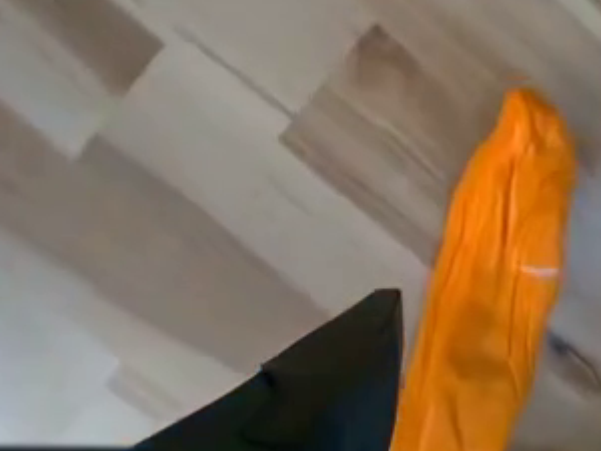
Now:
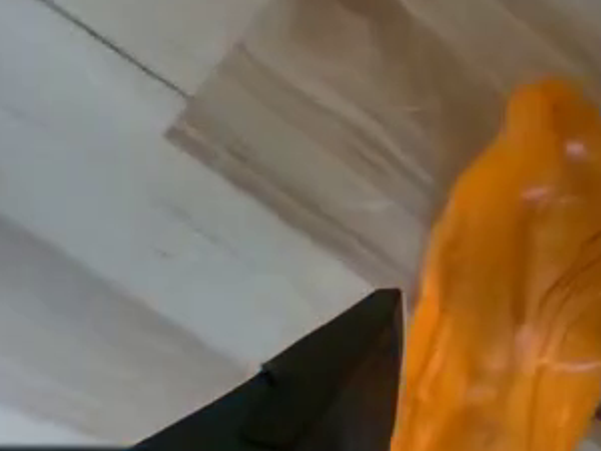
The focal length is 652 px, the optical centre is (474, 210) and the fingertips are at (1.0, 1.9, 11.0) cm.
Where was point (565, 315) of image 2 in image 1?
[533, 230]
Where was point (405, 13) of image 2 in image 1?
[419, 67]
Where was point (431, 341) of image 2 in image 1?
[450, 264]
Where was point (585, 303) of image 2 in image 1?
[545, 220]
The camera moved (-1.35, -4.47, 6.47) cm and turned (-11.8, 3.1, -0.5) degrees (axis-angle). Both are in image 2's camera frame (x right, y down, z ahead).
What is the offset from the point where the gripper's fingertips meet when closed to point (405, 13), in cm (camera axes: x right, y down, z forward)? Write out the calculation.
Match in image 1: (419, 67)
Lens distortion: small
With the camera's turn undone = (419, 67) rotated by (11.8, -3.1, 0.5) degrees = (380, -85)
Disparity in y = -85 - 13 = -98 px
Pixels from centre = -85 - 210 = -295 px
Depth = (focal length × move down - pixels from centre × move ahead) / disparity = (652 × (-4.47) - (-295) × 6.47) / (-98) = (-2914.44 - (-1908.65)) / (-98) = -1005.79 / (-98) = 10.3 cm
Right of the camera = (x - centre x) × depth / focal length = (405 - 474) × 10.3 / 652 = -1.1 cm
Down from the camera = (y - centre y) × depth / focal length = (13 - 210) × 10.3 / 652 = -3.1 cm
Offset = (right, down, depth) - fingertips = (-1.1, -3.1, 10.3) - (1.0, 1.9, 11.0) = (-2.1, -5.0, -0.7) cm
Would the fingertips close on that exact spot? no
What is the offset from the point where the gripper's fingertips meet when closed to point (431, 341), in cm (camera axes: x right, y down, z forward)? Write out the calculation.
Match in image 1: (450, 264)
Lens distortion: small
With the camera's turn undone = (450, 264) rotated by (11.8, -3.1, 0.5) degrees = (414, 129)
Disparity in y = 129 - 341 = -212 px
Pixels from centre = 129 - 210 = -81 px
Depth = (focal length × move down - pixels from centre × move ahead) / disparity = (652 × (-4.47) - (-81) × 6.47) / (-212) = (-2914.44 - (-524.07)) / (-212) = -2390.37 / (-212) = 11.3 cm
Right of the camera = (x - centre x) × depth / focal length = (431 - 474) × 11.3 / 652 = -0.7 cm
Down from the camera = (y - centre y) × depth / focal length = (341 - 210) × 11.3 / 652 = 2.3 cm
Offset = (right, down, depth) - fingertips = (-0.7, 2.3, 11.3) - (1.0, 1.9, 11.0) = (-1.7, 0.4, 0.3) cm
Would the fingertips close on that exact spot? yes
